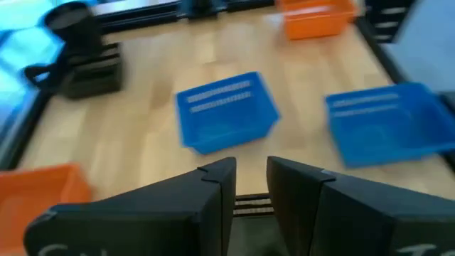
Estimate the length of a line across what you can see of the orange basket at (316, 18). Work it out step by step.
Actual size: about 15.4 cm
Edges: (284, 19), (351, 19)
Size in pixels = 351 - 284 = 67 px
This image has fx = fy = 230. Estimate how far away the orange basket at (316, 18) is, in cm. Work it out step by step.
Distance from the camera = focal length * actual size / size in pixels = 230 * 15.4 / 67 = 52.9 cm
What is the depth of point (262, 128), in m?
0.36
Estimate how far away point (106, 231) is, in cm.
3.5
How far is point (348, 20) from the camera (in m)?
0.52
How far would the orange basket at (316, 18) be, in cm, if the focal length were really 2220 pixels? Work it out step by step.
Distance from the camera = focal length * actual size / size in pixels = 2220 * 15.4 / 67 = 510.3 cm
